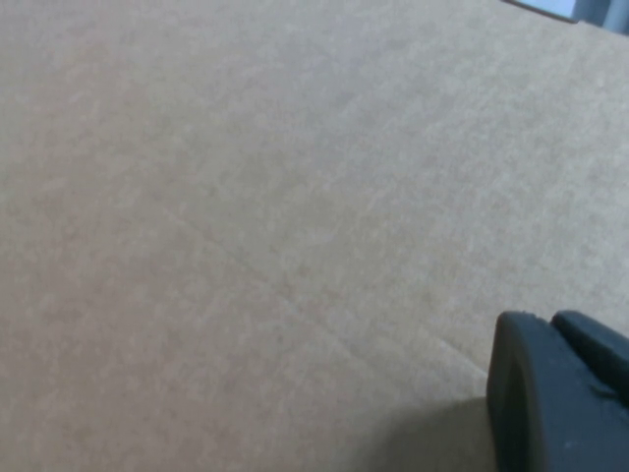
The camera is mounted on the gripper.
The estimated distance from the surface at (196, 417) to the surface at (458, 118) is 13 centimeters.
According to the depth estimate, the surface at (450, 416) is 14 centimeters from the camera.
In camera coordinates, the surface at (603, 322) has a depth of 15 centimeters.
